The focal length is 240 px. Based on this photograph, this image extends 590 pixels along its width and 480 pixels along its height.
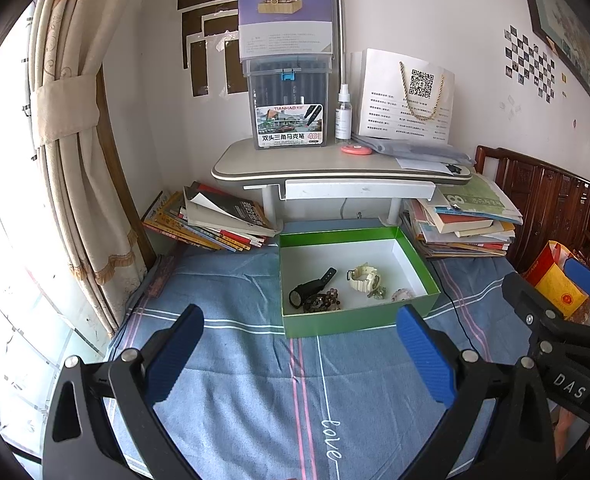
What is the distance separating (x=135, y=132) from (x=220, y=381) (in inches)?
22.15

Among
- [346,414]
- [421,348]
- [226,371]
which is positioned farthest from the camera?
[226,371]

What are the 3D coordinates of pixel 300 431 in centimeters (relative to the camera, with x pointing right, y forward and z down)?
(0.7, 25.4, 26.8)

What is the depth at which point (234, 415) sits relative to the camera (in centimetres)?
27.1

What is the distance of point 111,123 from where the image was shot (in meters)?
0.339

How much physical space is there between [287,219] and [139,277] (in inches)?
17.23

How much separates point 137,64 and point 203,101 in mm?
226

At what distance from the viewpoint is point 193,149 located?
55.2cm

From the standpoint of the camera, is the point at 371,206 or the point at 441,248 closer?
the point at 441,248

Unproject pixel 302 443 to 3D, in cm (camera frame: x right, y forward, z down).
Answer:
(0.8, 23.8, 28.0)

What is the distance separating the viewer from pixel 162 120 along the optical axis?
493 mm

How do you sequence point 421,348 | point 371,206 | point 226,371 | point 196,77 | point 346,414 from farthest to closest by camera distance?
1. point 371,206
2. point 196,77
3. point 226,371
4. point 346,414
5. point 421,348

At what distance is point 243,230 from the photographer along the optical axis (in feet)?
1.714

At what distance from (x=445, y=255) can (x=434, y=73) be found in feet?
1.379

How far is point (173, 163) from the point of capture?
566 mm

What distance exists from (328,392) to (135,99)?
0.728 m

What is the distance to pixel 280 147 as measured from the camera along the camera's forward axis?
0.428 meters

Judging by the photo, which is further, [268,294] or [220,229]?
[220,229]

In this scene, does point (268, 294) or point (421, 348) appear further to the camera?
point (268, 294)

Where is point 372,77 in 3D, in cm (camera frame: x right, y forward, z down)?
(15.4, 37.6, -32.4)

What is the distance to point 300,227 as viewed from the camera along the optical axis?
25.92 inches

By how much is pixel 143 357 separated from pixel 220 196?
55.5cm

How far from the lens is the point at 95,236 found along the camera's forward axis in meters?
0.302
